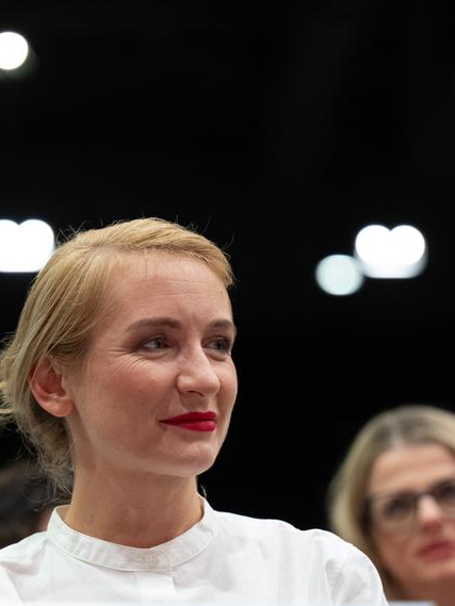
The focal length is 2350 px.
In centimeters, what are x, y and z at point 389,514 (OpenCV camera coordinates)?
(34, 44, 487)

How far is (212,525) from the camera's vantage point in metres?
3.11

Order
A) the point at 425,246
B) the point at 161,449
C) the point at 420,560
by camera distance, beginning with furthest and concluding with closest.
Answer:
1. the point at 425,246
2. the point at 420,560
3. the point at 161,449

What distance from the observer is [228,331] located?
10.1 feet

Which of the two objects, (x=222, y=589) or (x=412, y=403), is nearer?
(x=222, y=589)

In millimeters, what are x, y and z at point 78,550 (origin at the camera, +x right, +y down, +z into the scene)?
(-190, 315, 2996)

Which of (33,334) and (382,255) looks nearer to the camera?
(33,334)

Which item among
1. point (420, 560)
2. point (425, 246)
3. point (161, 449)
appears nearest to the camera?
point (161, 449)

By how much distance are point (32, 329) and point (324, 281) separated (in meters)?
7.44

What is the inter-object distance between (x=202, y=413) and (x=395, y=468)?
7.03ft

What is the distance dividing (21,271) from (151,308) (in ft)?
24.2

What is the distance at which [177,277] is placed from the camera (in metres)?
3.06

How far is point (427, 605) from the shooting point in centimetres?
172

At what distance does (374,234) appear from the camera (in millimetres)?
10649

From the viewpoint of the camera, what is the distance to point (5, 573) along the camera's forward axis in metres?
2.97

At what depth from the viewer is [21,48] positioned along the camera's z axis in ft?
29.9

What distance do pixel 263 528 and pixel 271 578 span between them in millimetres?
152

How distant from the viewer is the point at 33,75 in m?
9.44

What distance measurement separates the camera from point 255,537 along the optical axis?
3.14m

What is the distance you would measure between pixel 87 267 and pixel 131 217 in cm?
683

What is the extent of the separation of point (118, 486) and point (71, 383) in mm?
184

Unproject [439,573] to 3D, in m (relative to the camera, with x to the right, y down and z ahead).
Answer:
(0.42, 0.53, 4.63)

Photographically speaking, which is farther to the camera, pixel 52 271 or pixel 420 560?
pixel 420 560
